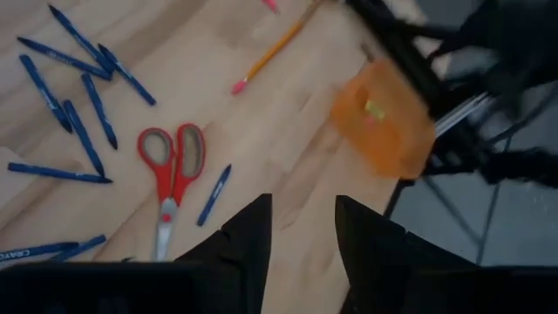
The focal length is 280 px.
Input: If a tag for the gripper must sit beside it facing away from the red-handled scissors, should it go on the gripper's right or left side?
Output: right
Input: Would nudging the red-handled scissors a little to the right in the camera's view make the gap between the red-handled scissors and the gripper smaller or larger?
Output: smaller
Input: Ranked by vertical place in the image, with rank 1 nearest the top edge, which of the blue crayon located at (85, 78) or the red-handled scissors has the higher-numbered rank?
Output: the red-handled scissors
Input: With the camera's leftward direction counted as positive, is the sideways correction the gripper needs to line up with the blue crayon positive or negative?
Output: positive
